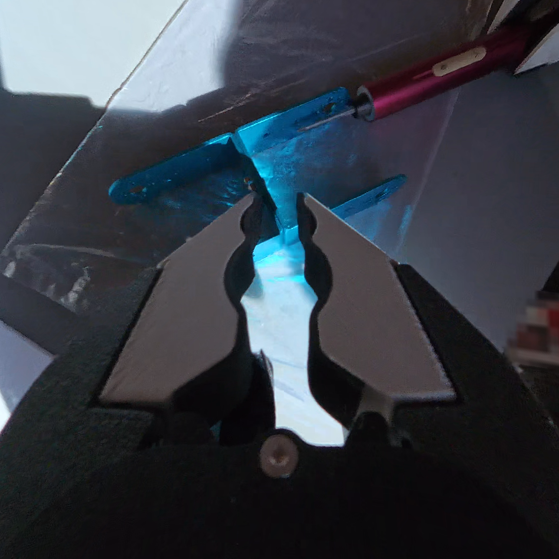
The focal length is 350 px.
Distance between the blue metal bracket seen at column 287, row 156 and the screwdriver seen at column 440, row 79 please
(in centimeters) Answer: 8.8cm
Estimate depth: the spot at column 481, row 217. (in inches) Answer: 6.8in
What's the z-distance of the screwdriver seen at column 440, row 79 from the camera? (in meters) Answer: 0.166m
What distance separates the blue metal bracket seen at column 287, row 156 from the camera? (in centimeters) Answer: 17.8cm
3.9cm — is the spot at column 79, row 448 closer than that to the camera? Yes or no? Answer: no
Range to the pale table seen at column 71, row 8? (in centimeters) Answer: 20.2cm
